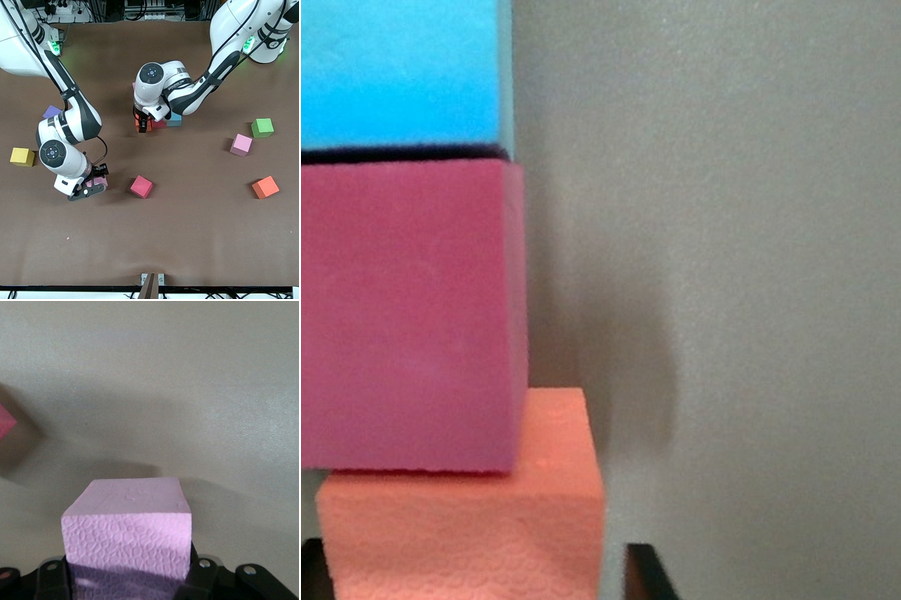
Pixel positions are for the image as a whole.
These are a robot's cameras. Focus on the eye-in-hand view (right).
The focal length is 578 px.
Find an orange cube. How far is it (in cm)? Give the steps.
Position in the image: (468, 563)
Opposite edges: (325, 550), (602, 550)
Span in the image = 602 − 325 = 277 px
Actual span ≈ 5.7 cm
Distance = focal length × actual span / span in the image = 578 × 5.7 / 277 = 11.9 cm
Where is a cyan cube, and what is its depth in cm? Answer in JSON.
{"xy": [326, 68], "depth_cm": 9.5}
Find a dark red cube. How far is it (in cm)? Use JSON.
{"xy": [358, 306], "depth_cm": 10.4}
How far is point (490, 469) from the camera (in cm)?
12.0
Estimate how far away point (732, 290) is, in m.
0.160
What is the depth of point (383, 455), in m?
0.112
